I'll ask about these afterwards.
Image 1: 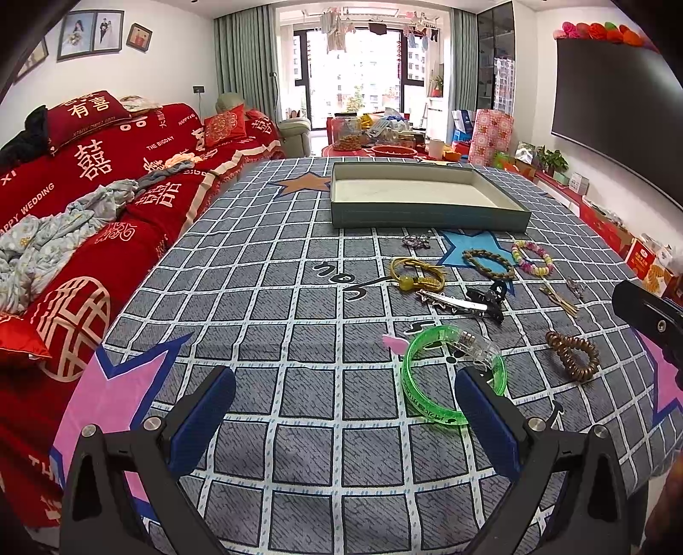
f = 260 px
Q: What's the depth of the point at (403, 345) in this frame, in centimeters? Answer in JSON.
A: {"answer_cm": 19}
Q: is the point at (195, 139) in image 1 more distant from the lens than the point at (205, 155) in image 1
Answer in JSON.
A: {"answer": true}
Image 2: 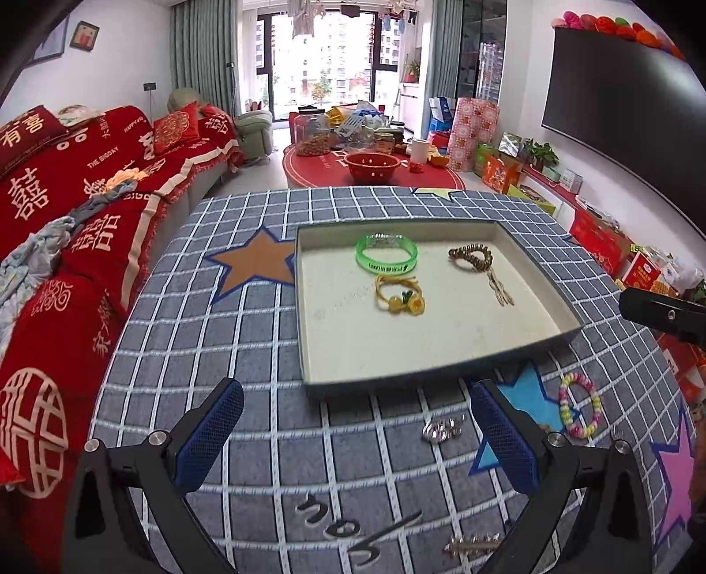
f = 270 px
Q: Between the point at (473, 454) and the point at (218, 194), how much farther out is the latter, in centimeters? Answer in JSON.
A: {"answer_cm": 162}
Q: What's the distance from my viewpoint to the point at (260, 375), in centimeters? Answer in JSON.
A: {"answer_cm": 22}
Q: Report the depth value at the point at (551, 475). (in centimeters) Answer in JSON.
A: {"answer_cm": 5}
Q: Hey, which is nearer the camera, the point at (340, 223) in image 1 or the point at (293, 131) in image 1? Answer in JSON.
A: {"answer": "point at (340, 223) in image 1"}
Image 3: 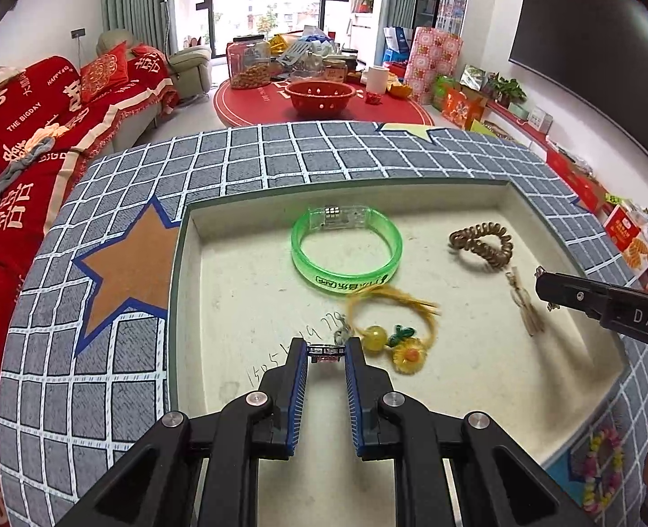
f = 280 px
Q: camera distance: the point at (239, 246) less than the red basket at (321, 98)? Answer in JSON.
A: {"answer": true}
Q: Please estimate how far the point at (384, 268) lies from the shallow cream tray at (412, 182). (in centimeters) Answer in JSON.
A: {"answer_cm": 9}
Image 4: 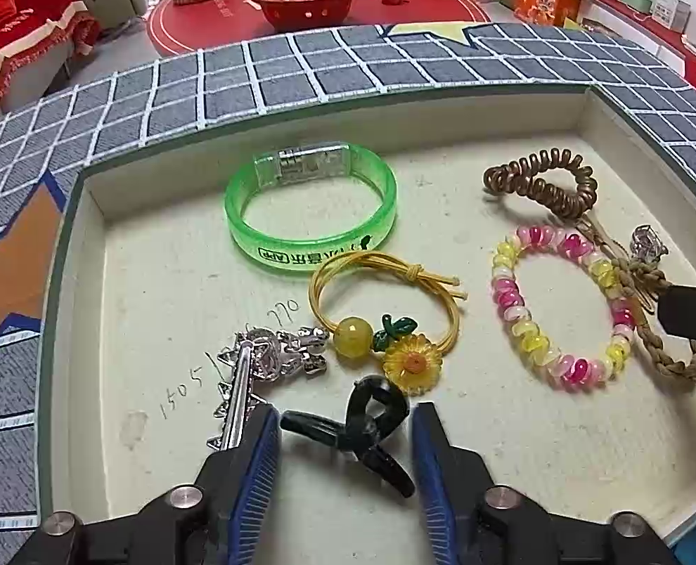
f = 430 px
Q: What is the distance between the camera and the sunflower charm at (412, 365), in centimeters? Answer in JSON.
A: {"answer_cm": 14}
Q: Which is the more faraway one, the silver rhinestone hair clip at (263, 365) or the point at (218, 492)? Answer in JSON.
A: {"answer": "silver rhinestone hair clip at (263, 365)"}
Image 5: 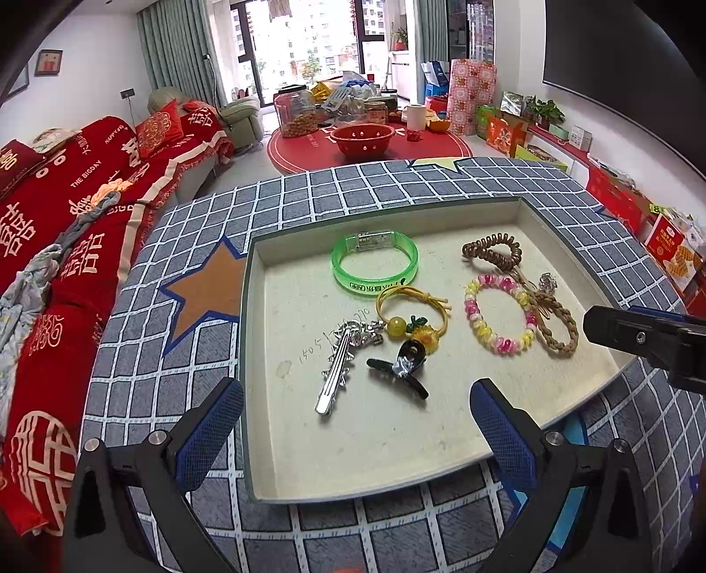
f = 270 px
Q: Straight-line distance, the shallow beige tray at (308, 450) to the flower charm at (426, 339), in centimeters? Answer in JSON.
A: {"answer_cm": 10}
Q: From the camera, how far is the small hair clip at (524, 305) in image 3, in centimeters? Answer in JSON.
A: {"answer_cm": 17}
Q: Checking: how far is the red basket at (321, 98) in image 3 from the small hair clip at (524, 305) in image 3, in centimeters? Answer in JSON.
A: {"answer_cm": 60}
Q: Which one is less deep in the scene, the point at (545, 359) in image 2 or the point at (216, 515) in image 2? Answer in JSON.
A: {"answer": "point at (216, 515) in image 2"}
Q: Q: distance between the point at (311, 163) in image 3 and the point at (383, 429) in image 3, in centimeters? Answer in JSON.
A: {"answer_cm": 25}
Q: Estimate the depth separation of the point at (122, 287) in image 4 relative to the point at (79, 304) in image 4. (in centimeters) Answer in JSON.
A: {"answer_cm": 2}
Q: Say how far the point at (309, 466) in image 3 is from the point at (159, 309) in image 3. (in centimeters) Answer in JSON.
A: {"answer_cm": 13}
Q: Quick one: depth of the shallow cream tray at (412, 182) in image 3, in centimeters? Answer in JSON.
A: {"answer_cm": 20}
